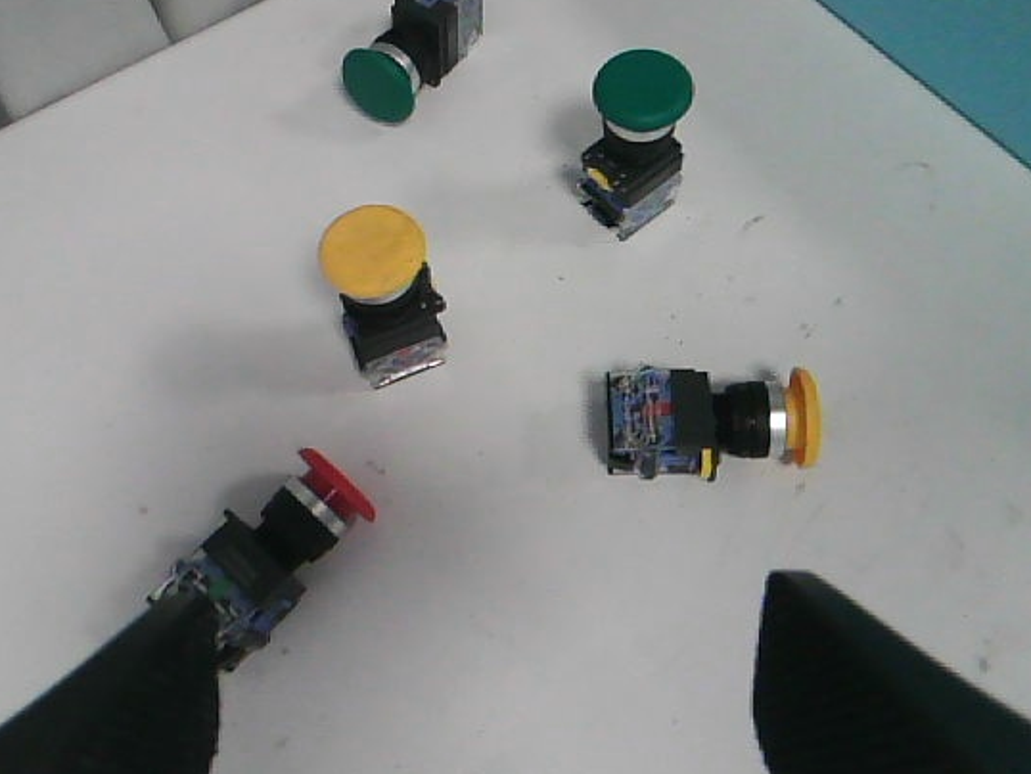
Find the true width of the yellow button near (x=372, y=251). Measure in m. 0.04 m
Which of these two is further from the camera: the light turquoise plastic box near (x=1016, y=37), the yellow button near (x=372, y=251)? the light turquoise plastic box
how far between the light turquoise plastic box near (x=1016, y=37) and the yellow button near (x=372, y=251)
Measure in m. 0.28 m
